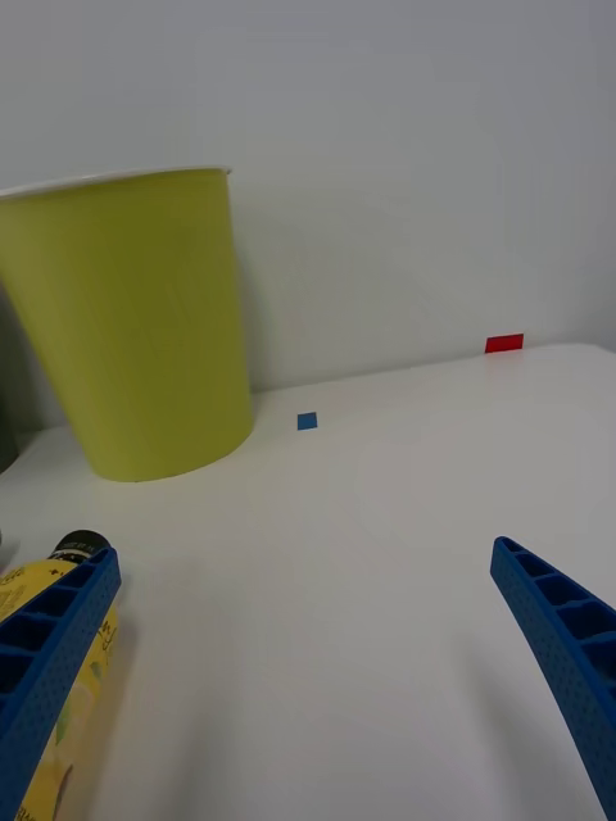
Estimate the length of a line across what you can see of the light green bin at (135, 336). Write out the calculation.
Actual size: about 23.2 cm
Edges: (108, 178), (140, 481)
Size in pixels = sqrt((140 - 108)^2 + (481 - 178)^2) = 305 px
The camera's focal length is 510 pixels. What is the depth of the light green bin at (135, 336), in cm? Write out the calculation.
Distance = focal length * actual size / size in pixels = 510 * 23.2 / 305 = 38.8 cm
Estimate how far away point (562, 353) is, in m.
0.558
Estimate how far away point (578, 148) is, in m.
0.512
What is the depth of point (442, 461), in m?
0.382
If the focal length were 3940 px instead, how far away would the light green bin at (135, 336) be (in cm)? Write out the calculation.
Distance = focal length * actual size / size in pixels = 3940 * 23.2 / 305 = 299.7 cm
